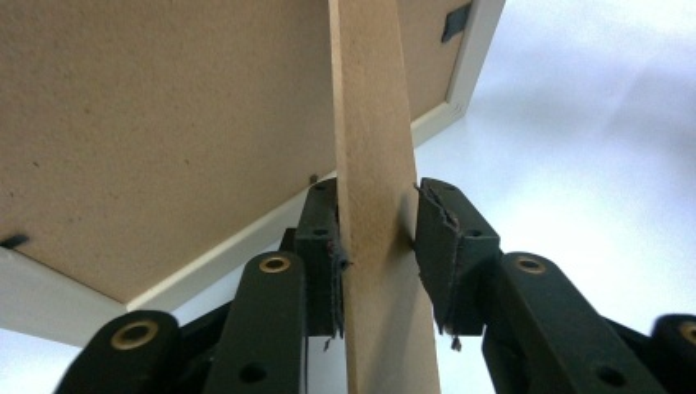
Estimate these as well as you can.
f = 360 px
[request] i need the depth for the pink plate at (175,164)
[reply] pink plate not visible
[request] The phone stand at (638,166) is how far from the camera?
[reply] not in view
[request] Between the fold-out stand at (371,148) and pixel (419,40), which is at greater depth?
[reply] pixel (419,40)
